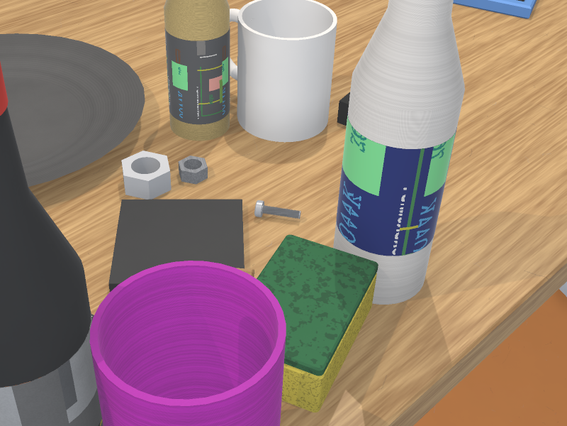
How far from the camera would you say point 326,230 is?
0.54 metres

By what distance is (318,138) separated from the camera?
62.8 cm

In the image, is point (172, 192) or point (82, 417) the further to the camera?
point (172, 192)

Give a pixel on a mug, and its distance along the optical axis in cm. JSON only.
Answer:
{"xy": [284, 67], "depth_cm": 58.2}

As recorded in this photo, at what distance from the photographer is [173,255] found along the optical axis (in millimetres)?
506

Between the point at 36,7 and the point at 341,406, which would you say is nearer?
the point at 341,406

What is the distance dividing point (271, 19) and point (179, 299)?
339 millimetres

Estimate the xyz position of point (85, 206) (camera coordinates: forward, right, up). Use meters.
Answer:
(0.551, -0.136, 0.004)

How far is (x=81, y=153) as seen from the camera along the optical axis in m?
0.58

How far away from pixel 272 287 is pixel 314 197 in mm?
139

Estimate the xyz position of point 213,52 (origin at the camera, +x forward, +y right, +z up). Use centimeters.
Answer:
(57.5, -5.0, 11.5)

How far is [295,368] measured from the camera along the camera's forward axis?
1.346ft

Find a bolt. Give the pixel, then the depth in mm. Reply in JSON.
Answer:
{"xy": [274, 211], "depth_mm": 545}

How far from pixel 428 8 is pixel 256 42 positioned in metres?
0.21

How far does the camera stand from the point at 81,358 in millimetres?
308

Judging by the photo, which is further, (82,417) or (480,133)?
(480,133)

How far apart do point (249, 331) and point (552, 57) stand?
518mm

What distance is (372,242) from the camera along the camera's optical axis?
1.514 feet

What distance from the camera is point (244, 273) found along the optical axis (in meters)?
0.34
